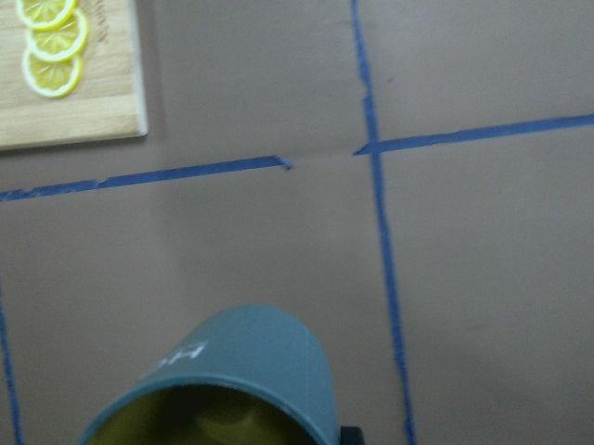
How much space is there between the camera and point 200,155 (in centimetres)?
40.3

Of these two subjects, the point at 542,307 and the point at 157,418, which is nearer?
the point at 157,418

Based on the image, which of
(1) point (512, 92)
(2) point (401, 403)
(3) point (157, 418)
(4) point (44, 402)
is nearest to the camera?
(3) point (157, 418)

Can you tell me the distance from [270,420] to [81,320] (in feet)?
0.979

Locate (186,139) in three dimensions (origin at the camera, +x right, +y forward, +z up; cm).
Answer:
(-10.6, 40.4, 7.7)

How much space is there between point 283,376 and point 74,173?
370 millimetres

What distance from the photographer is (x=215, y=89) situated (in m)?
0.398

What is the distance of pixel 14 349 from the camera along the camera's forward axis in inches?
17.26

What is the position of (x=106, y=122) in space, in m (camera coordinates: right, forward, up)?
(-0.178, 0.398, 0.091)

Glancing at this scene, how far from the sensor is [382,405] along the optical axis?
1.296 ft

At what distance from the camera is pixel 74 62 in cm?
39.4

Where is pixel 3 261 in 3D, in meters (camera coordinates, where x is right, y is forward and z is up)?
(-0.300, 0.435, -0.042)

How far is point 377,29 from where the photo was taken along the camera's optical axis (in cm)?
37.8

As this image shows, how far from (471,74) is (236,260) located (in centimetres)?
26.7

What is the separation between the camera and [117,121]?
15.63 inches

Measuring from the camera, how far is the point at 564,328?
37.2 centimetres

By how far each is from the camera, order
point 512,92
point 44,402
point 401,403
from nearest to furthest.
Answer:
point 512,92 < point 401,403 < point 44,402

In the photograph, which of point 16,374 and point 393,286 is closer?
point 393,286

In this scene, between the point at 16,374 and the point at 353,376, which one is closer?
the point at 353,376

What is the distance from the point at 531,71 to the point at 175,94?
12.42 inches

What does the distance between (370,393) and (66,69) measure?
0.411 meters

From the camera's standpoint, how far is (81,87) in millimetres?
399

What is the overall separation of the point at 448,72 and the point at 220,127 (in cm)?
20.9
